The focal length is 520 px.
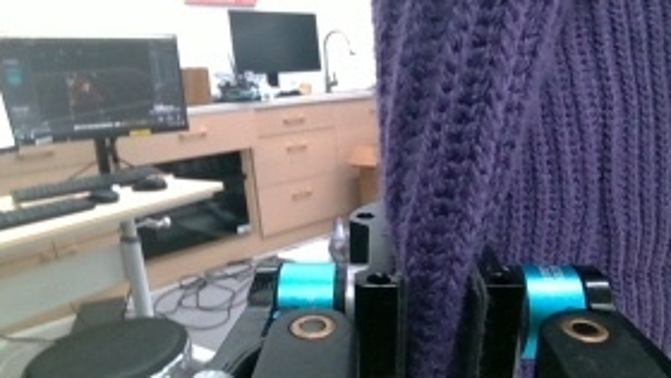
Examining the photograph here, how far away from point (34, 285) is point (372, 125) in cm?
230.5

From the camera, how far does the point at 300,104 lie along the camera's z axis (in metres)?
3.141

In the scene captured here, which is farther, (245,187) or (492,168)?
(245,187)

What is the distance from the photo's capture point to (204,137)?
2.714m

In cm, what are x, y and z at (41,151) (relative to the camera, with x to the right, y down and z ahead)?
(-124.9, -15.4, 230.7)

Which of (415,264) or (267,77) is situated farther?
(267,77)

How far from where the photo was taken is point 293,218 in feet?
10.360

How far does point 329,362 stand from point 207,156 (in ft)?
9.309

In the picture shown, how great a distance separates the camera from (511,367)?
0.268 ft

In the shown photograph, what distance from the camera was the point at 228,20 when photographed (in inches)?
128.29

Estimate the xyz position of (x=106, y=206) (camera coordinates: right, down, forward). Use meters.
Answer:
(-0.620, 0.052, 1.453)

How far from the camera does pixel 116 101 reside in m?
1.780

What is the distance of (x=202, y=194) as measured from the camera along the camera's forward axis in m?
1.599

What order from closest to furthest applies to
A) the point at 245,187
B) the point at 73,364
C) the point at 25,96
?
1. the point at 73,364
2. the point at 25,96
3. the point at 245,187

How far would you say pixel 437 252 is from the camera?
8.2cm

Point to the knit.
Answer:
(578,154)

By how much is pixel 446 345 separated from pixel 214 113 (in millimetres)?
2759

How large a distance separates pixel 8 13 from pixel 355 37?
2205 millimetres
